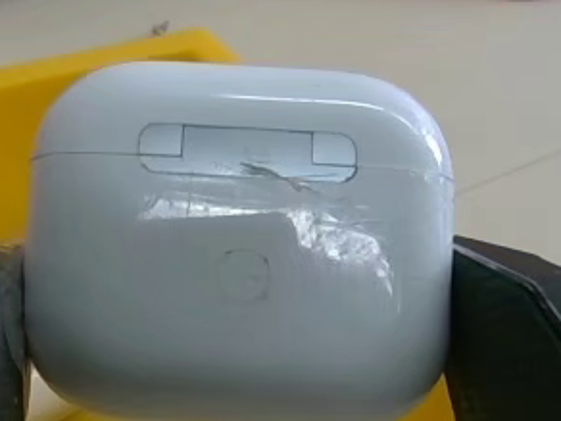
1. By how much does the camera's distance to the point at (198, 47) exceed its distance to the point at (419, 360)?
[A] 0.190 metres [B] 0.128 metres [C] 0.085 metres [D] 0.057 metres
B
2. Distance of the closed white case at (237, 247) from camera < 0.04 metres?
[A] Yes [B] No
B
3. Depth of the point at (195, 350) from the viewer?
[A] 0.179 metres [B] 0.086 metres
B
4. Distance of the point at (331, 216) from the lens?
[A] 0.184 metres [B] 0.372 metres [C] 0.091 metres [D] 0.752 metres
C
